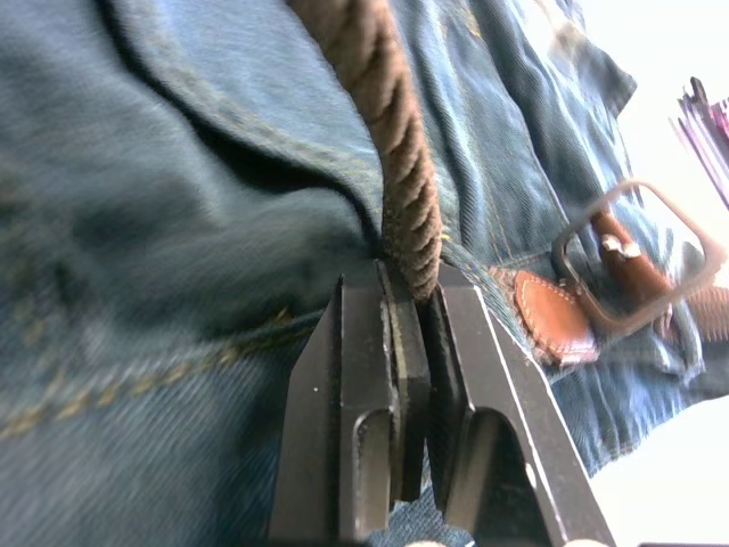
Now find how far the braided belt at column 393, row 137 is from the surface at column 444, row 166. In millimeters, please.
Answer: 100 millimeters.
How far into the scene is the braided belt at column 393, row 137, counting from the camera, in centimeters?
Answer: 5.9 centimeters.
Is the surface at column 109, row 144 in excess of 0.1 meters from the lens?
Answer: No.
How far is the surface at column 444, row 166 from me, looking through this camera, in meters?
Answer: 0.155 meters.
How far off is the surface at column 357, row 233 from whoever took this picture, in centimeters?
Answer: 10.4 centimeters.
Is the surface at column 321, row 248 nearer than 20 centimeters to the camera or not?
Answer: Yes.
